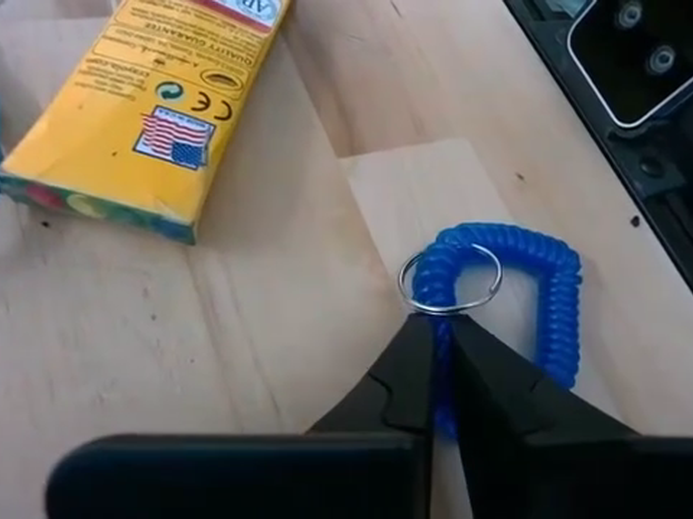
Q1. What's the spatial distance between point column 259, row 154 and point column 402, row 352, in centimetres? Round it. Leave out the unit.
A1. 5

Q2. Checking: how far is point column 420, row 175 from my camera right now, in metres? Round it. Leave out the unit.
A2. 0.11

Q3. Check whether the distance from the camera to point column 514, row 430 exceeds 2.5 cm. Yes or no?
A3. Yes

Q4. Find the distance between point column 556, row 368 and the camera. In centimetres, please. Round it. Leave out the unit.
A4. 9

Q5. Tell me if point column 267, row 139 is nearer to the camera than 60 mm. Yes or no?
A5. No

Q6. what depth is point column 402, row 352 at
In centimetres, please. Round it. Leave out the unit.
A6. 8

